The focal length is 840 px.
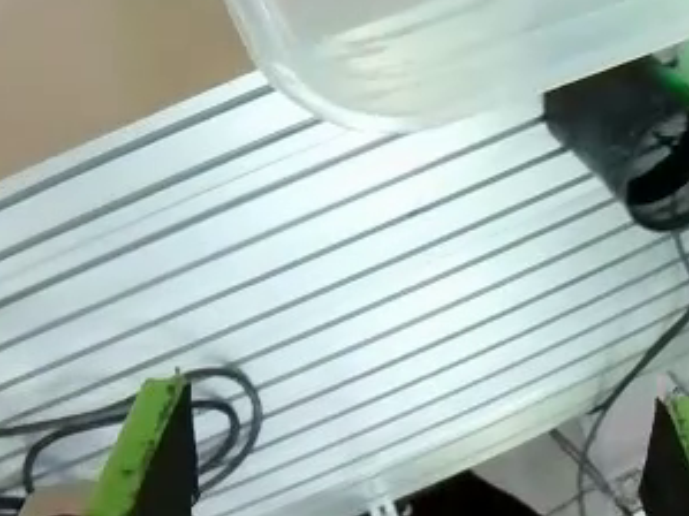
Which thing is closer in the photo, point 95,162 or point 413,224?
point 95,162

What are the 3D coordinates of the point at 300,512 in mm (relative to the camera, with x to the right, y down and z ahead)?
(-37, 214, 679)

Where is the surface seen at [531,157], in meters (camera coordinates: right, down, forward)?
(0.120, -0.064, 0.525)

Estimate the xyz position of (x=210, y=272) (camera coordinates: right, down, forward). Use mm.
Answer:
(-82, 10, 511)

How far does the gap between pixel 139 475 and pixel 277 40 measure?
0.10 m

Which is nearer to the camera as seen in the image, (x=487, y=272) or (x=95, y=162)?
(x=95, y=162)

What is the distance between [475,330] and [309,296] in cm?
13.7

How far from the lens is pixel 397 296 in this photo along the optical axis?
565 mm

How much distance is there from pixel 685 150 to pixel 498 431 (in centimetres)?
31.8

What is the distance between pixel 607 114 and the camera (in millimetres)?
447

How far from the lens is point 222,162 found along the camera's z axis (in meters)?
0.47

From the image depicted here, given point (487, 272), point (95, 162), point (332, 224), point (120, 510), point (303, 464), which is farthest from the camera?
point (303, 464)

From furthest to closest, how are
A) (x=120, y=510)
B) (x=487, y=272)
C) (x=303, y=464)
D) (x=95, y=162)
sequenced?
1. (x=303, y=464)
2. (x=487, y=272)
3. (x=95, y=162)
4. (x=120, y=510)

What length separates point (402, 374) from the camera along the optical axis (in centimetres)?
61.3

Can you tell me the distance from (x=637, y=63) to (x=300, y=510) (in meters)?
0.44

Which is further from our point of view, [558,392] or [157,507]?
[558,392]

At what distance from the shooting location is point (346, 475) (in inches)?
26.23

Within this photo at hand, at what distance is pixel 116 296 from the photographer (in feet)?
1.65

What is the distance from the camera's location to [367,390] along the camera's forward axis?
61.2 centimetres

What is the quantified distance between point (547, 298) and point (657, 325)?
0.424ft

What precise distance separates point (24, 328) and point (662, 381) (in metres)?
0.54

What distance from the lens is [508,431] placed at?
690 mm

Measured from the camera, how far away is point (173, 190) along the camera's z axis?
0.47 metres
